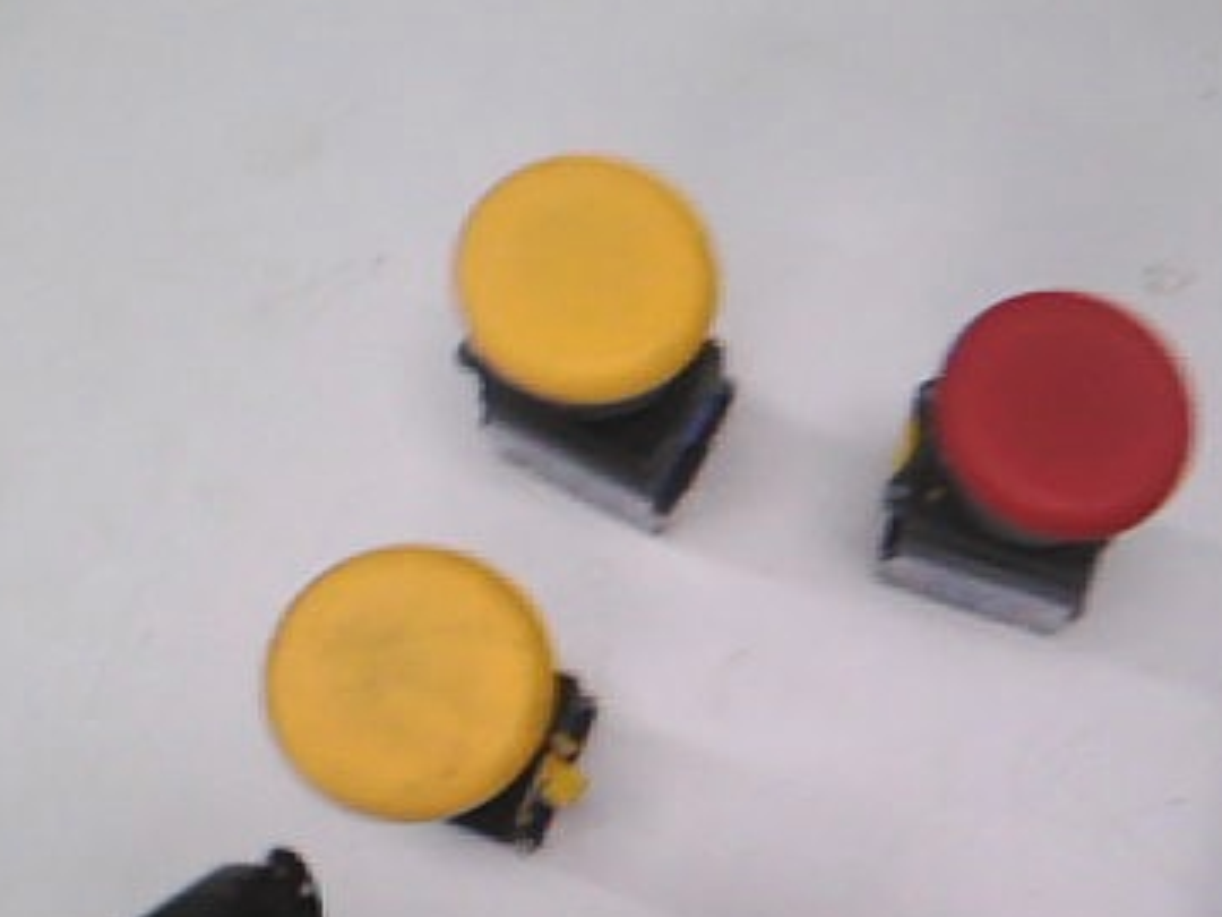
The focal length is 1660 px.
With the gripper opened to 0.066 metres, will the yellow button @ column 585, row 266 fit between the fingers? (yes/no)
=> Yes
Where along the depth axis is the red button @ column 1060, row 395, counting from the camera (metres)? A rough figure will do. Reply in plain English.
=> Seen from the camera, the red button @ column 1060, row 395 lies at a depth of 0.24 metres.
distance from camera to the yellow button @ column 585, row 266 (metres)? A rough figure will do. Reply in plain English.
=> From the viewpoint of this photo, the yellow button @ column 585, row 266 is 0.24 metres away.
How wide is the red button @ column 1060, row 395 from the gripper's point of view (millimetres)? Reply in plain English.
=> The width of the red button @ column 1060, row 395 is 37 millimetres.
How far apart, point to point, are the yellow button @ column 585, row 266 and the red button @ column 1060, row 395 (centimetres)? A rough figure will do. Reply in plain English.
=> From the yellow button @ column 585, row 266 to the red button @ column 1060, row 395 it is 7 centimetres.
